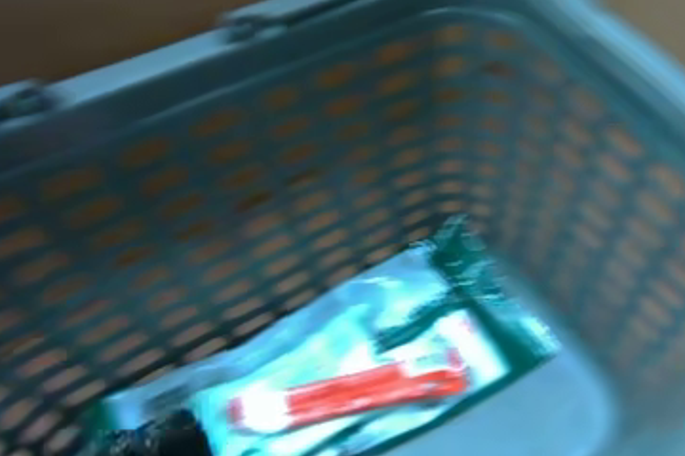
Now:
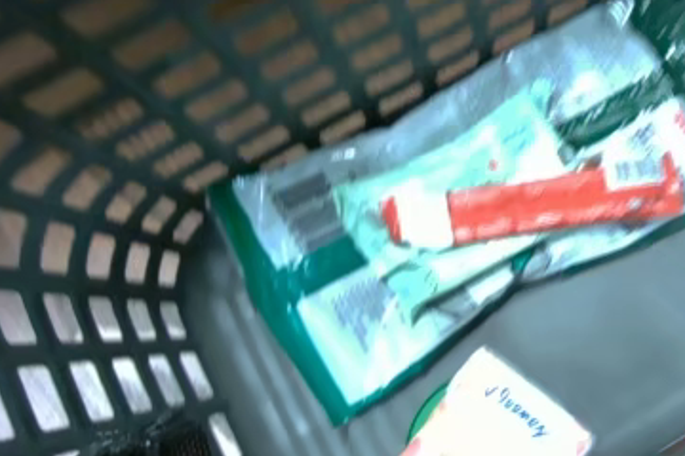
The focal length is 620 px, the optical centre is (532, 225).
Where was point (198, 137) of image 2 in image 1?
[85, 360]
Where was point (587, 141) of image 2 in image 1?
[396, 344]
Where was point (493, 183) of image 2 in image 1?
[320, 379]
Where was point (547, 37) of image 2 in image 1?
[367, 273]
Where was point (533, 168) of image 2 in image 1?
[352, 366]
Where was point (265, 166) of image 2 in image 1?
[137, 382]
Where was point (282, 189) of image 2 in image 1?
[152, 397]
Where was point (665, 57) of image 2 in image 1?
[453, 283]
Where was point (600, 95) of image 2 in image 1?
[406, 311]
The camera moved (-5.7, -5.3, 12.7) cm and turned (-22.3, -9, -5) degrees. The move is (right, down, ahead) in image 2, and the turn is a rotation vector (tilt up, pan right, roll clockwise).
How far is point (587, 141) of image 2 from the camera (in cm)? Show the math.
Match in image 1: (396, 344)
Lens distortion: small
Corrected for the turn = (396, 344) rotated by (22.3, 9, 5) degrees = (497, 92)
Disparity in x = 497 - 587 = -90 px
Pixels from centre = 497 - 532 = -35 px
Depth = (focal length · move right - pixels from centre · move ahead) / disparity = (620 · (-5.7) - (-35) · 12.7) / (-90) = (-3534 - (-444.5)) / (-90) = -3089.5 / (-90) = 34.3 cm
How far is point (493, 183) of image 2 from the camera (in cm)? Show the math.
Match in image 1: (320, 379)
Lens distortion: small
Corrected for the turn = (320, 379) rotated by (22.3, 9, 5) degrees = (426, 119)
Disparity in x = 426 - 493 = -67 px
Pixels from centre = 426 - 532 = -106 px
Depth = (focal length · move right - pixels from centre · move ahead) / disparity = (620 · (-5.7) - (-106) · 12.7) / (-67) = (-3534 - (-1346.2)) / (-67) = -2187.8 / (-67) = 32.7 cm
